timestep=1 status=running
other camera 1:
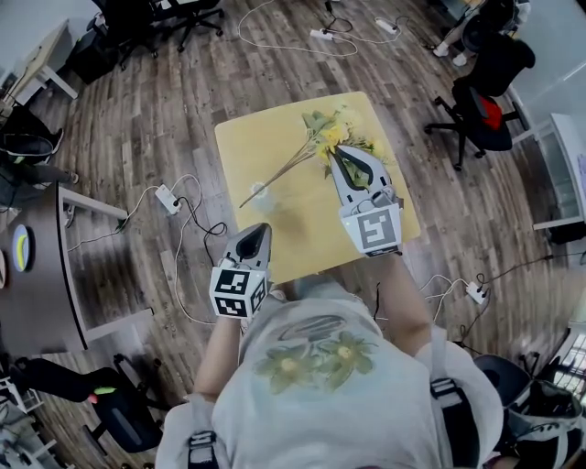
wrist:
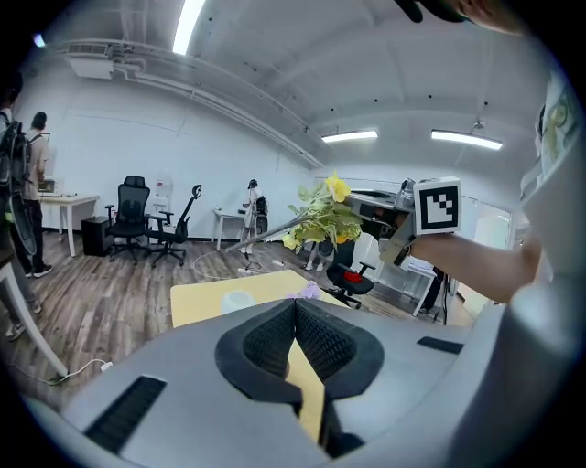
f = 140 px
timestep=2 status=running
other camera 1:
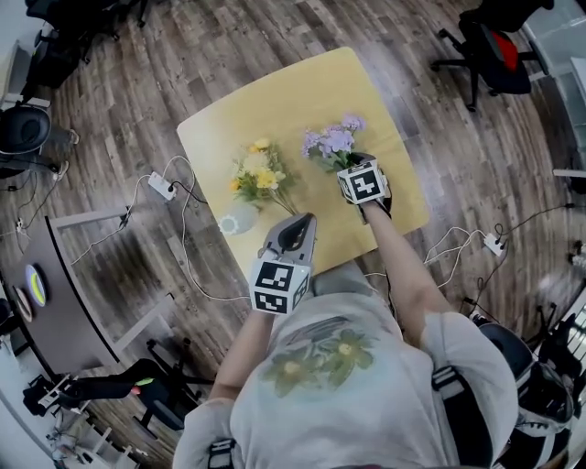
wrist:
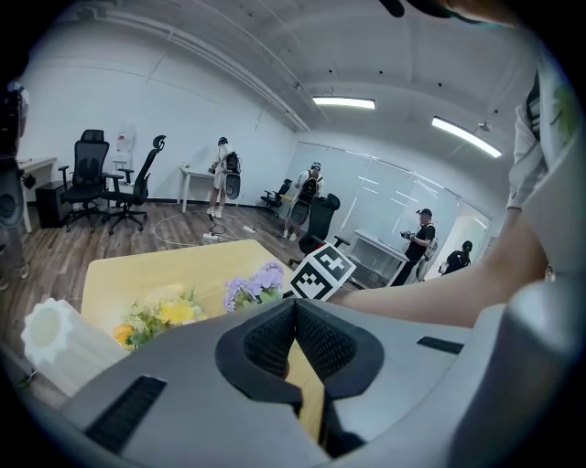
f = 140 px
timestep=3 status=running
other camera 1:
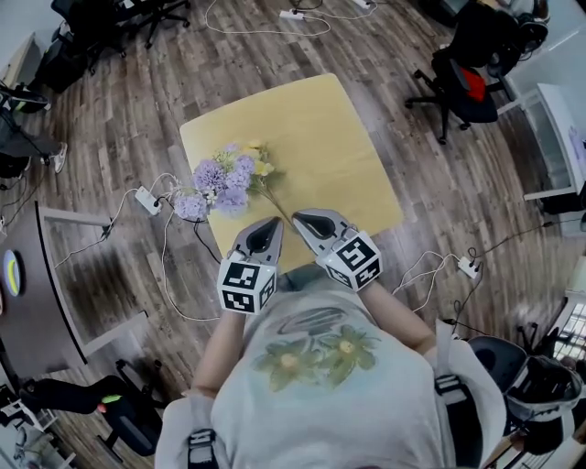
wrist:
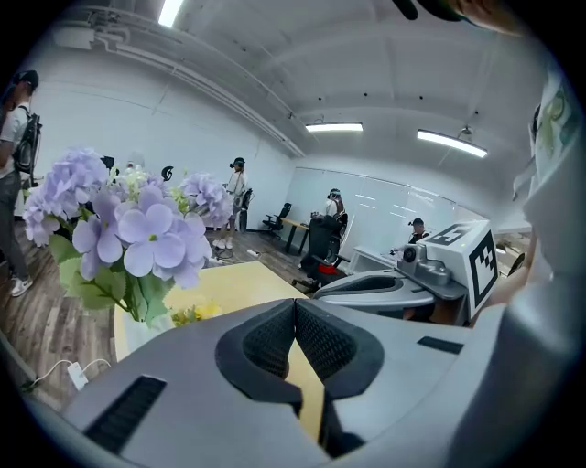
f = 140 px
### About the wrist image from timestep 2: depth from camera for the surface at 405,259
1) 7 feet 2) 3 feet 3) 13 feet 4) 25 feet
1

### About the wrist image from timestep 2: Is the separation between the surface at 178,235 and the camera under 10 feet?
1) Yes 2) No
1

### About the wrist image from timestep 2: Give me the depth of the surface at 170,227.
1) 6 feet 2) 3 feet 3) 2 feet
1

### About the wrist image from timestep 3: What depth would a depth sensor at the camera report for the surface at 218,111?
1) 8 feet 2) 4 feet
1

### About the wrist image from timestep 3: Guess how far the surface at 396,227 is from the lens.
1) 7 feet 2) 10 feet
2

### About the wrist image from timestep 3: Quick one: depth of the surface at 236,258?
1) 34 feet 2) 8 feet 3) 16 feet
2

